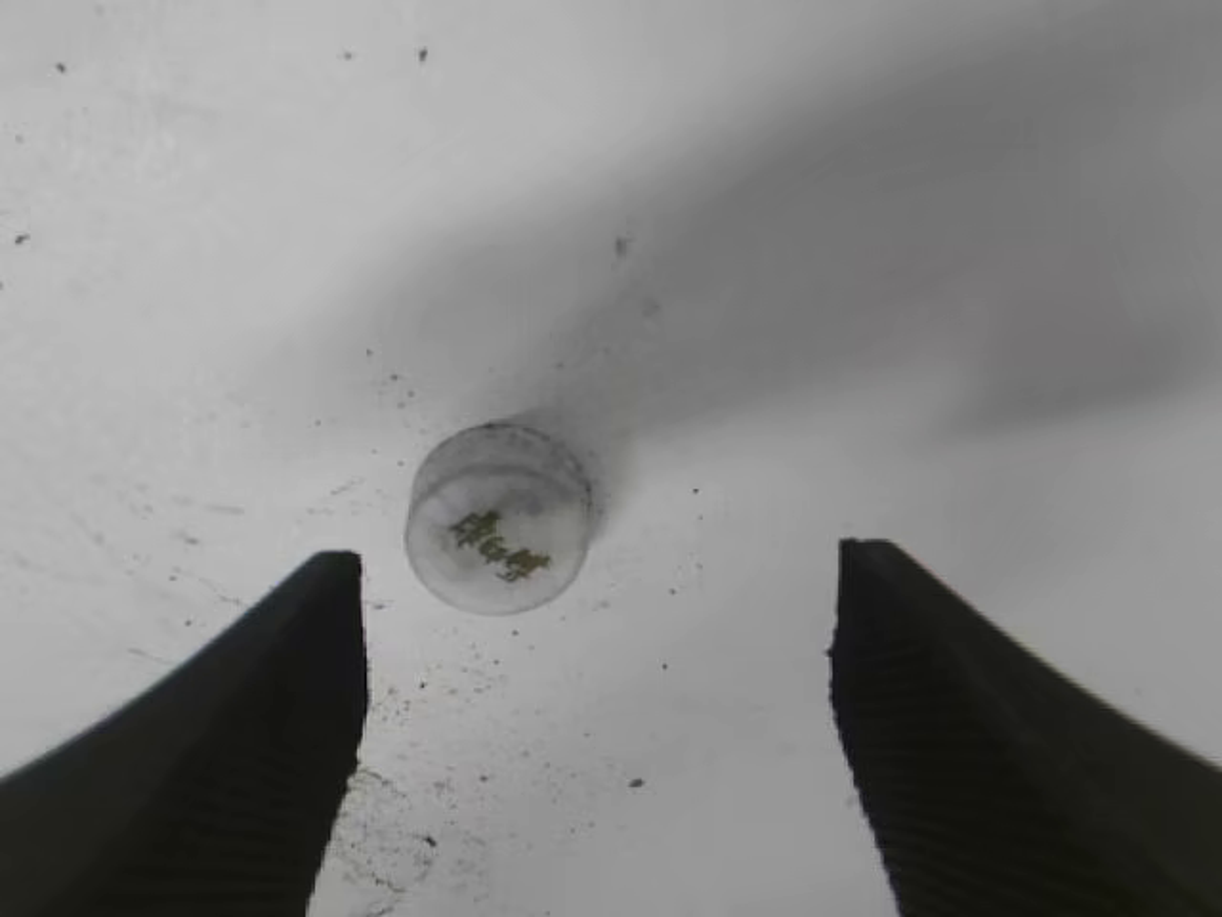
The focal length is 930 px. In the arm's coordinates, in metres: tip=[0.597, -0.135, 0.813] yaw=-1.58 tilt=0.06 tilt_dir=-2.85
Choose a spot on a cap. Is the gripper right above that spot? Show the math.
Cap: at (499, 518)
Spot straight below the gripper: (599, 492)
Gap right in the picture ≈ -0.015 m
Gap up in the picture ≈ 0.000 m
Picture right, in the arm's axes = (cos(yaw), sin(yaw)) = (cos(-1.58), sin(-1.58)) = (-0.009, -1.000)
Picture up, in the arm's axes = (-sin(yaw), cos(yaw)) = (1.000, -0.009)
Move = gap right × picture right + gap up × picture up = -0.015 × (-0.009, -1.000) + 0.000 × (1.000, -0.009) = (0.000, 0.015) m
New position = tip + move = (0.597, -0.135) + (0.000, 0.015) = (0.597, -0.120) m
Length of the move = √(0.000² + 0.015²) = 0.015 m
Lined up (within 0.02 m)? 0.015 < 0.02, so yes
